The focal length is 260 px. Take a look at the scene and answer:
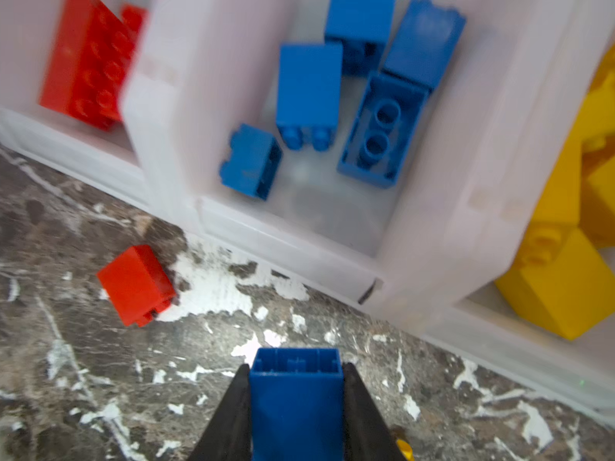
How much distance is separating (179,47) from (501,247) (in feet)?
0.41

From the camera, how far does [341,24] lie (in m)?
0.13

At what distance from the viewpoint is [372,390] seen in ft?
0.54

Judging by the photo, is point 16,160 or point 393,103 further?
point 16,160

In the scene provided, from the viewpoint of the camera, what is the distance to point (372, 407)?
0.07 m

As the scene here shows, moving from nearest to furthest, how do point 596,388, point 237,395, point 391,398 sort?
point 237,395 < point 596,388 < point 391,398

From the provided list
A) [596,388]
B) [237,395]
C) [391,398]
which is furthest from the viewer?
[391,398]

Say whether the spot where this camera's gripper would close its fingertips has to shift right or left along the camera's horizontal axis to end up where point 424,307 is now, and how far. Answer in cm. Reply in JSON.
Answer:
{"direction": "right", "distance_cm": 5.4}

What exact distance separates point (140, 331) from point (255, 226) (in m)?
0.13

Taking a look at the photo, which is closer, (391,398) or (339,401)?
(339,401)

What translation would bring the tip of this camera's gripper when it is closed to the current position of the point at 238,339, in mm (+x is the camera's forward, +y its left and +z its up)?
(77, 40, -18)

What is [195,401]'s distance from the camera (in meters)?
0.17

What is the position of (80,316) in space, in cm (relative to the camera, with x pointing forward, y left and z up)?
(17.7, 16.3, -5.8)

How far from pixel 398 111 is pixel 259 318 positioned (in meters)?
0.14

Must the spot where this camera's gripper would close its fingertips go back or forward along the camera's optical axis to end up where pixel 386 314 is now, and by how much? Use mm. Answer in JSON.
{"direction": "forward", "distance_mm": 31}

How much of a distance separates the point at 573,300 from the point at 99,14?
28.1 centimetres

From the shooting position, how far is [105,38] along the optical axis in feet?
0.48

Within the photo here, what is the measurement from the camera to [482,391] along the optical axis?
6.38 inches

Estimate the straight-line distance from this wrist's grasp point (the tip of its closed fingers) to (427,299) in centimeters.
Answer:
6.0

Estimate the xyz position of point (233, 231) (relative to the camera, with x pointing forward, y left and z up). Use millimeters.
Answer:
(127, 37, 0)

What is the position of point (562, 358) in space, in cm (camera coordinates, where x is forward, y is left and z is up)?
(11.7, -11.0, -5.2)

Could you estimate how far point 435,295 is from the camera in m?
0.10

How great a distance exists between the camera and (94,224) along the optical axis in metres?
0.18

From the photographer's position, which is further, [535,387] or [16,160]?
[16,160]

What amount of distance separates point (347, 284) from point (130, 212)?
0.15 m

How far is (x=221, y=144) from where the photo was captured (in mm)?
130

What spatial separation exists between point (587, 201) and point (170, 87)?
0.19m
